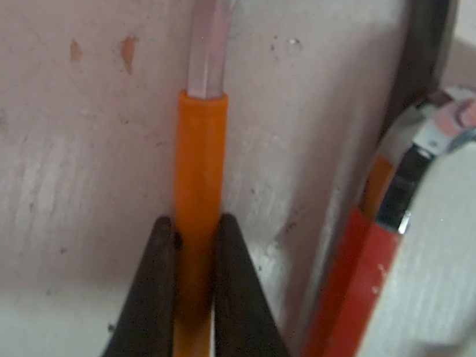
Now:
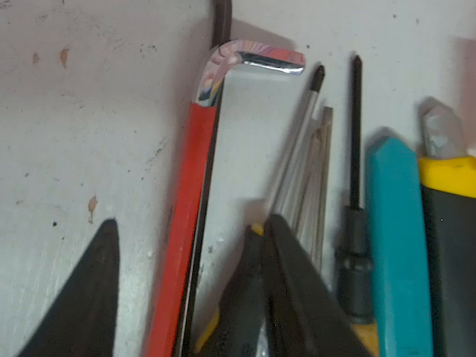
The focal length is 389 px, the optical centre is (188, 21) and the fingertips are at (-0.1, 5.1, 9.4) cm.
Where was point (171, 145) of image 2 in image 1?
[314, 222]
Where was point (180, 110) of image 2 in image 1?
[335, 163]
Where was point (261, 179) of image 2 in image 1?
[461, 314]
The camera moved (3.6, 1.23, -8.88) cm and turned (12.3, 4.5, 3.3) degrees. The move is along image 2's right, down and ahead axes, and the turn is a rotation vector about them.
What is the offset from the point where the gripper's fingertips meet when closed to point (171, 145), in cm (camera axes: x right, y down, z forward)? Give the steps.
Match in image 1: (314, 222)
Lens distortion: small
Without the rotation = (314, 222) rotated by (-12.3, -4.5, -3.3) degrees = (312, 328)
Shift in y = 328 − 145 = 183 px
Pixels from centre = 328 − 21 = 307 px
Depth = (focal length × move down − pixels from centre × move ahead) / shift = (389 × 1.23 − 307 × (-8.88)) / 183 = (478.47 − (-2726.16)) / 183 = 3204.63 / 183 = 17.5 cm
Right of the camera ≈ -0.8 cm
Down from the camera ≈ 5.2 cm
From the fingertips = (right, down, depth) − fingertips = (-0.8, 5.2, 17.5) − (-0.1, 5.1, 9.4) = (-0.7, 0.1, 8.1) cm
Would the fingertips close on that exact spot? no
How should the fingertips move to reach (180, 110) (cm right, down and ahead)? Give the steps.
Match in image 1: (335, 163)
Lens distortion: small
Without the rotation = (335, 163) rotated by (-12.3, -4.5, -3.3) degrees = (326, 252)
Shift in x = 326 − 180 = 146 px
Pixels from centre = 326 − 188 = 138 px
Depth = (focal length × move right − pixels from centre × move ahead) / shift = (389 × 3.6 − 138 × (-8.88)) / 146 = (1400.4 − (-1225.44)) / 146 = 2625.84 / 146 = 18.0 cm
Right of the camera ≈ -0.4 cm
Down from the camera ≈ 3.8 cm
From the fingertips = (right, down, depth) − fingertips = (-0.4, 3.8, 18.0) − (-0.1, 5.1, 9.4) = (-0.3, -1.3, 8.6) cm
Would the fingertips close on that exact spot? no
